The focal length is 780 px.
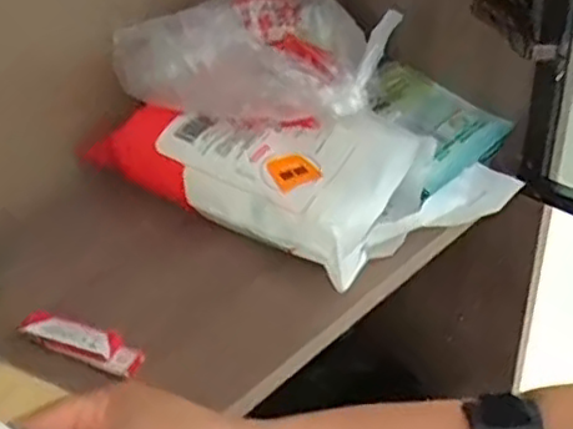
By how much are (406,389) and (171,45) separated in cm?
57.8

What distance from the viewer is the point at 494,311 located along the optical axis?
0.88 m

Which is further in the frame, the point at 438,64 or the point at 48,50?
the point at 438,64

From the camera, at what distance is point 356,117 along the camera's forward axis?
582 mm

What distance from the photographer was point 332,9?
2.070ft

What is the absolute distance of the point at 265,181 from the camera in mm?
581

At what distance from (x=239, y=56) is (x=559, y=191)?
0.956 ft

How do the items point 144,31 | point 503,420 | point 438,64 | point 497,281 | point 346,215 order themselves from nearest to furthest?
point 503,420
point 346,215
point 144,31
point 438,64
point 497,281

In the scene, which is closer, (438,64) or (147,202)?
(147,202)

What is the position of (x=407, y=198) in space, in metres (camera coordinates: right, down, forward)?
(0.101, -0.013, 0.647)

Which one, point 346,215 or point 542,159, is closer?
point 346,215

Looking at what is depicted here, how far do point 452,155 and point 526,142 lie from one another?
0.218 feet

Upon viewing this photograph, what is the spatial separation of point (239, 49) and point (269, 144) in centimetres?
7.5

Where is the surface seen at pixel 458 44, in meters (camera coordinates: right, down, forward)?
(0.163, -0.162, 0.724)

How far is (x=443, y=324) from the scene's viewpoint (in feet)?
3.00

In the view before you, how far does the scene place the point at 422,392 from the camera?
100.0cm

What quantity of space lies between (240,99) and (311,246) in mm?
129

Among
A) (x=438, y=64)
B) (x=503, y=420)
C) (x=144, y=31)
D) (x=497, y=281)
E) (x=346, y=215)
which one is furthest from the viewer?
(x=497, y=281)

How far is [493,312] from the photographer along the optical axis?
884 millimetres

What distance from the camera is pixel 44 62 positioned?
0.64 m

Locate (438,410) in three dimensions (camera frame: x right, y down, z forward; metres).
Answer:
(0.075, 0.097, 0.382)

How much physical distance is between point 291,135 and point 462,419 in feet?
0.97

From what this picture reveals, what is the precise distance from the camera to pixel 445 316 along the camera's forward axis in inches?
35.73
